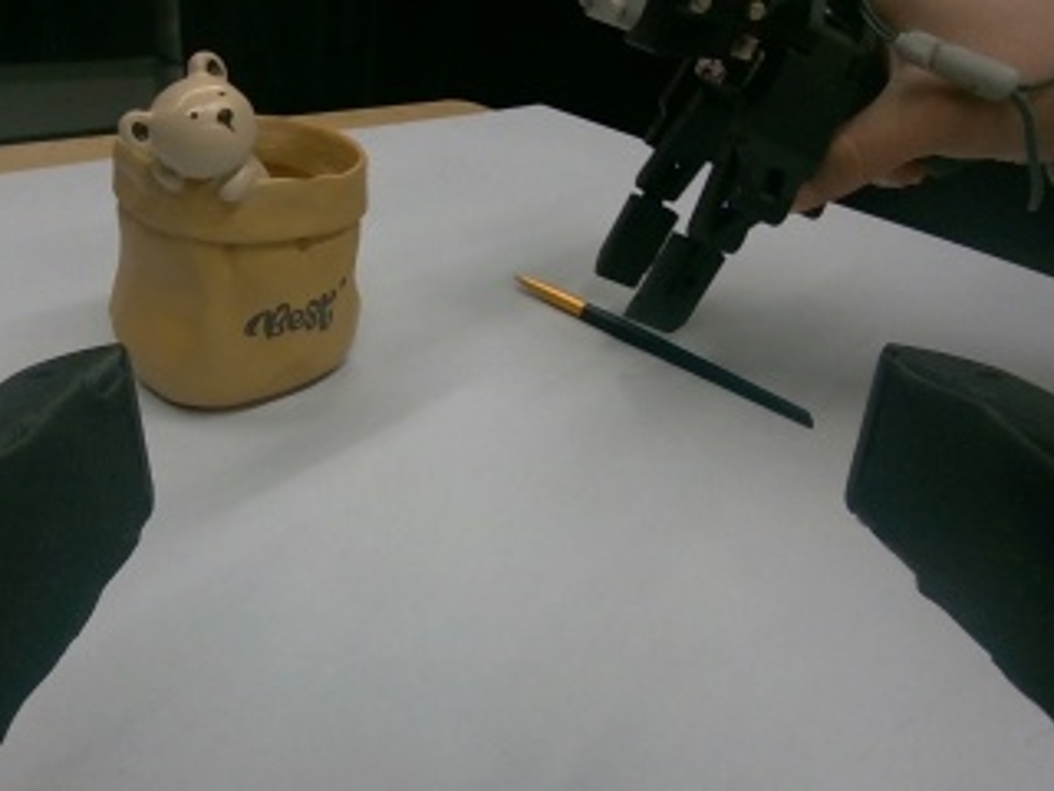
Prompt: Which object lies further away from the lens, the pot or the brush?
A. the brush
B. the pot
Response: A

Prompt: The pot — how wide is it in reality?
A. 136 mm
B. 73 mm
C. 253 mm
Response: B

